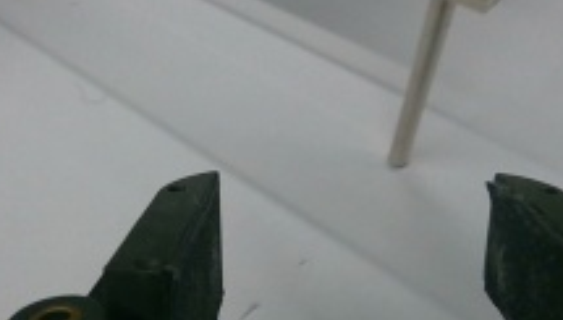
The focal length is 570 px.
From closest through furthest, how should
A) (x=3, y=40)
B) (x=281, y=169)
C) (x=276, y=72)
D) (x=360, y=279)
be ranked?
(x=360, y=279), (x=281, y=169), (x=276, y=72), (x=3, y=40)

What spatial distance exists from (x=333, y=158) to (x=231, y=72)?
0.174 feet

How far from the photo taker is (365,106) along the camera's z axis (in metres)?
0.19

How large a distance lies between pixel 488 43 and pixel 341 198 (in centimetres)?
8.2

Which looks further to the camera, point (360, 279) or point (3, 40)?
point (3, 40)

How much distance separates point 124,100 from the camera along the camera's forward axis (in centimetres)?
19.9

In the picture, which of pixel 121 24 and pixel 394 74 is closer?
pixel 394 74

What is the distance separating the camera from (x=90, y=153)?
7.37 inches

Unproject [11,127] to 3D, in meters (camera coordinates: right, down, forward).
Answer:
(-0.092, -0.011, 0.198)

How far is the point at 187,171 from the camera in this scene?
0.18m

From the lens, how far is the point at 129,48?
21.6 cm

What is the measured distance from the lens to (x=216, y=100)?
195 millimetres

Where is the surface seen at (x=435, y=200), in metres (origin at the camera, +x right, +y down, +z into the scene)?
(0.045, 0.012, 0.162)

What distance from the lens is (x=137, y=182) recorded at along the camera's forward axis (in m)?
0.18

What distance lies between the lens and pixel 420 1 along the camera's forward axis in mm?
215

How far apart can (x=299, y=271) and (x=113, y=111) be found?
0.291 feet

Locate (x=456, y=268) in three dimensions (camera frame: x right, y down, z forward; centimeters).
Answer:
(4.7, 2.9, 14.9)

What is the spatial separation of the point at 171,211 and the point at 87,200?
0.339 ft

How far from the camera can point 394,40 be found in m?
0.20

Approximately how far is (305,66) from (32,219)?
0.330 ft

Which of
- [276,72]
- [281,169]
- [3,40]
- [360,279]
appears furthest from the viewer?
[3,40]

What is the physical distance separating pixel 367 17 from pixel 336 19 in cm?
1.2

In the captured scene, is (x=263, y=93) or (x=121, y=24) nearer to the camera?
(x=263, y=93)
